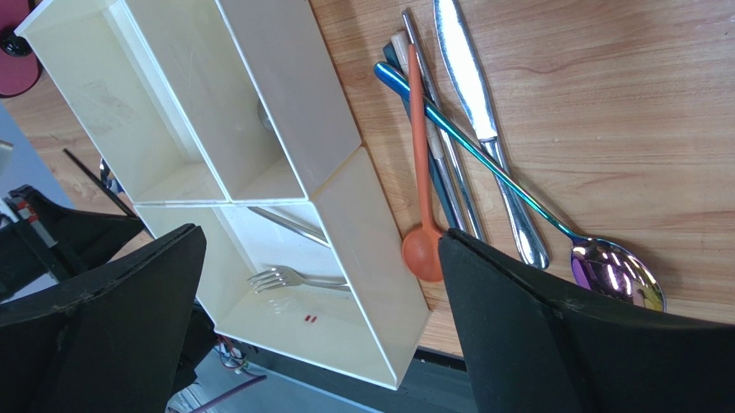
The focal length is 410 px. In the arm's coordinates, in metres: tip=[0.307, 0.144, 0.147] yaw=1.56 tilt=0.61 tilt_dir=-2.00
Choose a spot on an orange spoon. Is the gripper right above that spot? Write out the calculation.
Orange spoon: pixel (419, 164)
Where the gripper would land: (444, 94)
Offset right in the image ≈ -0.005 m
Offset up in the image ≈ -0.043 m
Image right, in the arm's axes = (cos(yaw), sin(yaw)) = (cos(1.56), sin(1.56)) = (0.011, 1.000)
Image up, in the arm's axes = (-sin(yaw), cos(yaw)) = (-1.000, 0.011)
Move = offset right × image right + offset up × image up = -0.005 × (0.011, 1.000) + (-0.043) × (-1.000, 0.011) = (0.043, -0.005) m
Goal = tip + move = (0.307, 0.144) + (0.043, -0.005) = (0.350, 0.139) m
Length of the move = √(0.043² + (-0.005)²) = 0.043 m
Lined up (within 0.02 m)? 0.043 ≥ 0.02, so no
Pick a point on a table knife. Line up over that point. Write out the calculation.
Table knife: pixel (474, 97)
Where the gripper would land: (444, 94)
Offset right in the image ≈ 0.018 m
Offset up in the image ≈ 0.003 m
Image right, in the arm's axes = (cos(yaw), sin(yaw)) = (cos(1.56), sin(1.56)) = (0.011, 1.000)
Image up, in the arm's axes = (-sin(yaw), cos(yaw)) = (-1.000, 0.011)
Move = offset right × image right + offset up × image up = 0.018 × (0.011, 1.000) + 0.003 × (-1.000, 0.011) = (-0.003, 0.018) m
Goal = tip + move = (0.307, 0.144) + (-0.003, 0.018) = (0.304, 0.162) m
Length of the move = √((-0.003)² + 0.018²) = 0.018 m
Lined up before moving (within 0.02 m)? 0.018 < 0.02, so yes
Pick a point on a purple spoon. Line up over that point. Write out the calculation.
Purple spoon: pixel (613, 274)
Where the gripper would land: (444, 94)
Offset right in the image ≈ 0.114 m
Offset up in the image ≈ -0.074 m
Image right, in the arm's axes = (cos(yaw), sin(yaw)) = (cos(1.56), sin(1.56)) = (0.011, 1.000)
Image up, in the arm's axes = (-sin(yaw), cos(yaw)) = (-1.000, 0.011)
Move = offset right × image right + offset up × image up = 0.114 × (0.011, 1.000) + (-0.074) × (-1.000, 0.011) = (0.075, 0.113) m
Goal = tip + move = (0.307, 0.144) + (0.075, 0.113) = (0.382, 0.257) m
Length of the move = √(0.075² + 0.113²) = 0.136 m
Lined up before moving (within 0.02 m)? 0.136 ≥ 0.02, so no
